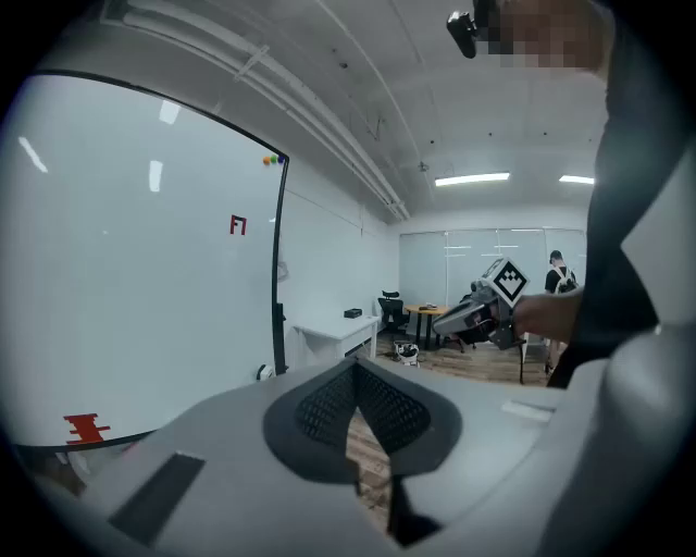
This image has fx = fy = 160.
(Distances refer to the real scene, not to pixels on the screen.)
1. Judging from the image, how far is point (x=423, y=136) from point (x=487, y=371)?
12.3 feet
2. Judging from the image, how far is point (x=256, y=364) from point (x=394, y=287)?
12.0 feet
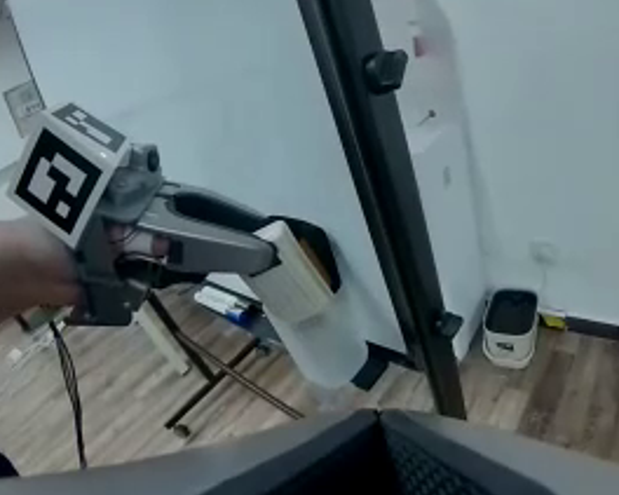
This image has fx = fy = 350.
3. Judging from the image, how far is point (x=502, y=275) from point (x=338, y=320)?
3.8 feet
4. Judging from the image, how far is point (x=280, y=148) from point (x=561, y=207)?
3.4 feet
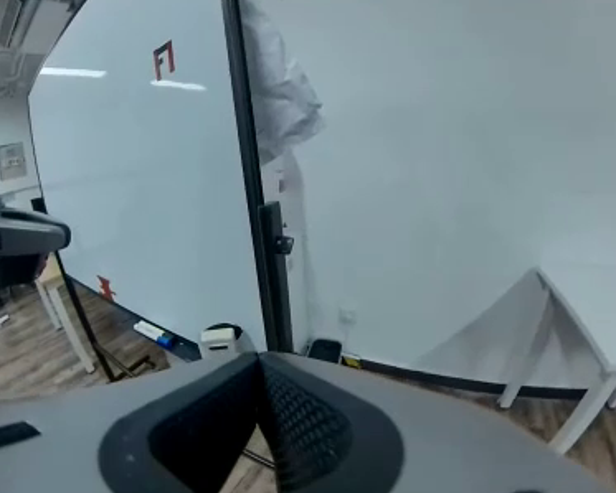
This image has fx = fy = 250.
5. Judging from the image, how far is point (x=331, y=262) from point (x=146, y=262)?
3.2 feet
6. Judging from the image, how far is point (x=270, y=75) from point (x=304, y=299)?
4.2 feet
